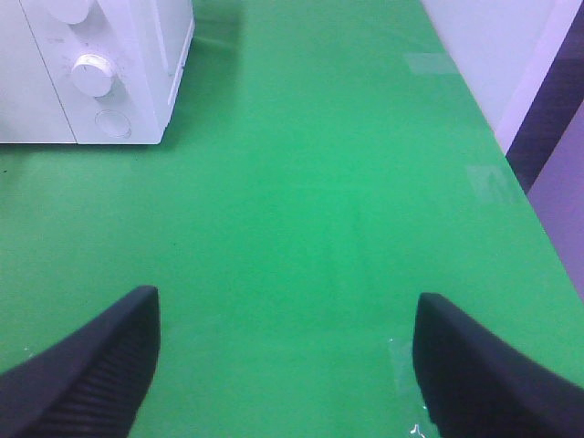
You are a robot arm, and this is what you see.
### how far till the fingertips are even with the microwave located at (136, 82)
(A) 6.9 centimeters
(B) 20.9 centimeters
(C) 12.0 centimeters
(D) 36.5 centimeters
D

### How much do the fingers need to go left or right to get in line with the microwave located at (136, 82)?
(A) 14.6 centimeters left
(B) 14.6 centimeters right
A

